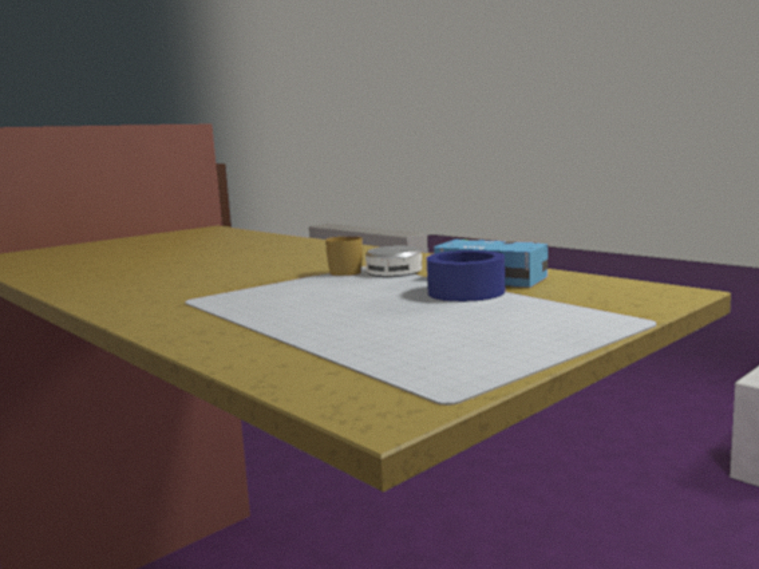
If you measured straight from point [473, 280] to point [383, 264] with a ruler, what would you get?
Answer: 20.4 centimetres
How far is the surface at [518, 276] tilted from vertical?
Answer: 0 degrees
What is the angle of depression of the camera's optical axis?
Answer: 12 degrees
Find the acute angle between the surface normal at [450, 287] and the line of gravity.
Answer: 90 degrees
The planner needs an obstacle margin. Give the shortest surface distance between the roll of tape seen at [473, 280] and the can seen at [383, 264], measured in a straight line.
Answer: 9.2 centimetres
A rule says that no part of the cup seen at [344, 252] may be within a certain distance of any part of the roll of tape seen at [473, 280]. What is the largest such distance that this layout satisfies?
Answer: 16.0 centimetres
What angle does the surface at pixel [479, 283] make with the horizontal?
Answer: 90 degrees
